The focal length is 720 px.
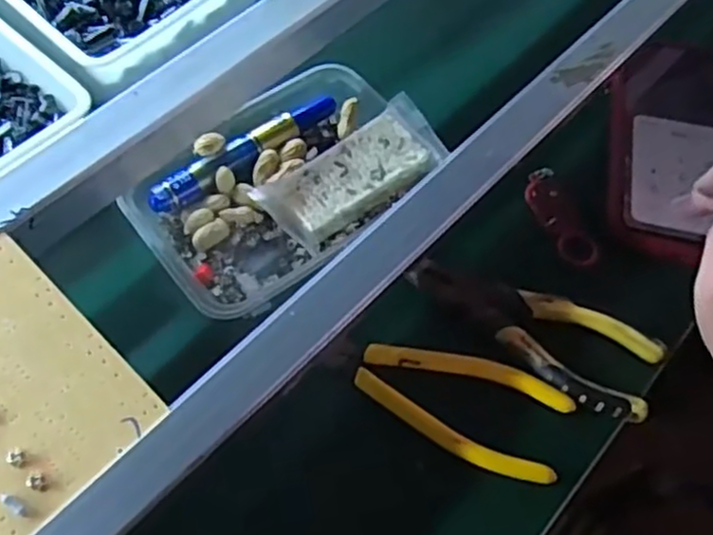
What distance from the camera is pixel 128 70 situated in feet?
1.383

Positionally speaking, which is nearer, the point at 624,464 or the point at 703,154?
the point at 703,154

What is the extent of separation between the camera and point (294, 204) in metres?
0.399

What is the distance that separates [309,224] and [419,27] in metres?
0.286

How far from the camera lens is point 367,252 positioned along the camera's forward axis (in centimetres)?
34.1

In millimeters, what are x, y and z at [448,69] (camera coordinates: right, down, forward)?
(77, -166, 608)

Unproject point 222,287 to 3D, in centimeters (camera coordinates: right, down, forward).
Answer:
(-7.4, 1.1, 39.2)

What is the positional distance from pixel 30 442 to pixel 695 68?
0.460m

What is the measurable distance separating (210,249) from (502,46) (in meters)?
0.332

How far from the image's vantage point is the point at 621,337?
1.278 ft

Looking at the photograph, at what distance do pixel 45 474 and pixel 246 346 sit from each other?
93 millimetres

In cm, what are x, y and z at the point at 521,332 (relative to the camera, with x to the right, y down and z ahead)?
(8.6, 3.4, 38.3)

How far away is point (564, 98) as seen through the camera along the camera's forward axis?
395mm

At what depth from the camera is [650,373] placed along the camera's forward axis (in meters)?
0.388

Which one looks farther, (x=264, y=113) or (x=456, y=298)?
(x=264, y=113)

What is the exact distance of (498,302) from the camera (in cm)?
38.8

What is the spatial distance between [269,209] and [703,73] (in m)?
0.308

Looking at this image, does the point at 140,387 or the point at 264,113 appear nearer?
the point at 140,387

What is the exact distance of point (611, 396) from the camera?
14.54 inches

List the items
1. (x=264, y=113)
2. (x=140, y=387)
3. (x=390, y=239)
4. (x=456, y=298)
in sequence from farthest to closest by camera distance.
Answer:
(x=264, y=113) > (x=456, y=298) > (x=390, y=239) > (x=140, y=387)

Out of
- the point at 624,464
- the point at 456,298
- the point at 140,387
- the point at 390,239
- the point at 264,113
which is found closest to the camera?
the point at 140,387

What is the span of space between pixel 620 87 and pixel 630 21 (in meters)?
0.068

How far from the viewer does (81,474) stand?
0.272m
